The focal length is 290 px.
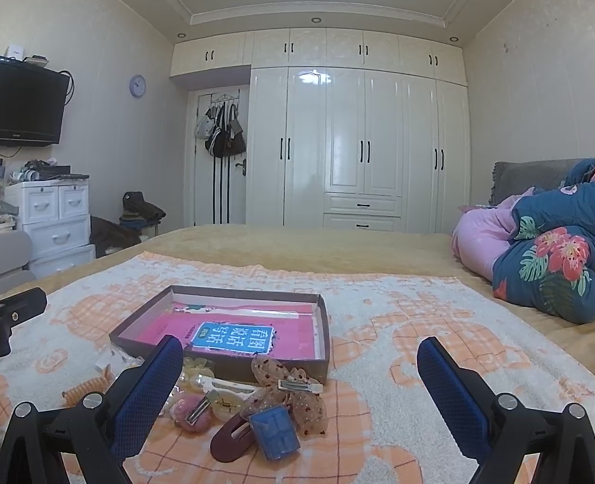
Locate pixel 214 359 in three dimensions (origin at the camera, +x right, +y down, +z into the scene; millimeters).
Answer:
(-100, 139, 315)

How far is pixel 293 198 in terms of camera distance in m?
2.897

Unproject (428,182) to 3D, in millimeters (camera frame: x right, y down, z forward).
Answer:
(1348, -624, 2727)

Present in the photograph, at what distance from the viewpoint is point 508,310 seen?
511 millimetres

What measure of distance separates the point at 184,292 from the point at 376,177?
2.578m

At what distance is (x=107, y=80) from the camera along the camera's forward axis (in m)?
1.799

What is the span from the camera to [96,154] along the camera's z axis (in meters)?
1.867

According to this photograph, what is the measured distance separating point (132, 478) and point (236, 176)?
11.321 ft

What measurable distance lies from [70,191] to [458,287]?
1.960 m

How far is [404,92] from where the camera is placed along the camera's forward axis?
260.3 cm

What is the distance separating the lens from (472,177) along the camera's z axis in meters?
2.629

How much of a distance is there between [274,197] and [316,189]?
43.0 centimetres

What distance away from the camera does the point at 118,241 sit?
1659 millimetres

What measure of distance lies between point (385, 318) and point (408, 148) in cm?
264.0

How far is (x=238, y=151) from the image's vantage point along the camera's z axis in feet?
10.777

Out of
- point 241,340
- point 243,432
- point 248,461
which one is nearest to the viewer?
point 248,461

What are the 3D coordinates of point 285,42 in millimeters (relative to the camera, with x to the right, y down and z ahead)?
(-132, -2186, 2615)

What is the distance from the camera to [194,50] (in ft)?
8.840

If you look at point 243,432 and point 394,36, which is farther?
point 394,36

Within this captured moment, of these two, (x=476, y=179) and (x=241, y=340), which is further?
(x=476, y=179)

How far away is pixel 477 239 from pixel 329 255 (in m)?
0.538

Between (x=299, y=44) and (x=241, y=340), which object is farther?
(x=299, y=44)

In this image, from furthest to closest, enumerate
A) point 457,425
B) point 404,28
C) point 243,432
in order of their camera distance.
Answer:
point 404,28 → point 243,432 → point 457,425
